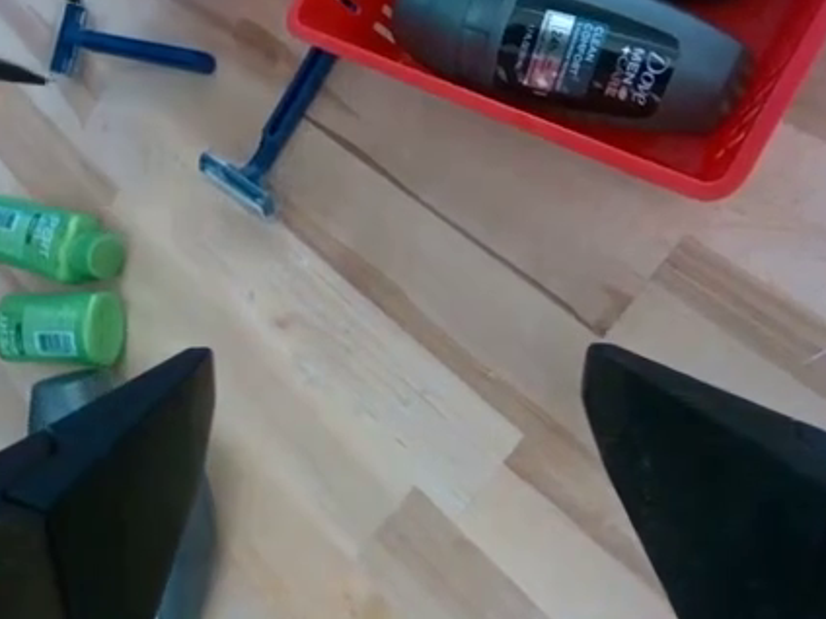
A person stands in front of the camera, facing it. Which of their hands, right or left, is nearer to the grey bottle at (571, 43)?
left
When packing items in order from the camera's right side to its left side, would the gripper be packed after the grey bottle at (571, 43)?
yes
